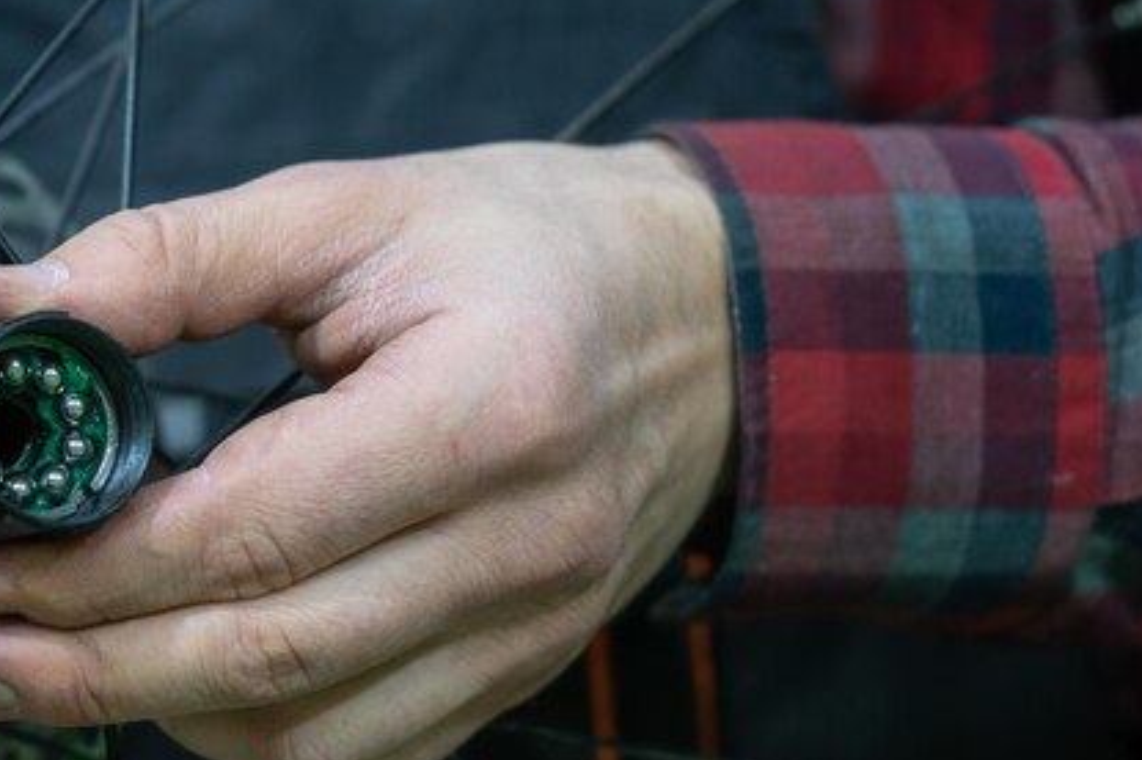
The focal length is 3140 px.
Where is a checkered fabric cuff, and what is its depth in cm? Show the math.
Position in the image: (917, 362)
Edge pixels: (906, 609), (928, 130)
Apparent size = sqrt((928 - 906)**2 + (609 - 130)**2) = 480 px
Real size ~ 10.6 cm
Distance from the camera = focal length * real size / apparent size = 3140 * 10.6 / 480 = 69.3 cm
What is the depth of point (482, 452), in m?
0.598
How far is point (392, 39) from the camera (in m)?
0.863
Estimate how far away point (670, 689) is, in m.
0.799
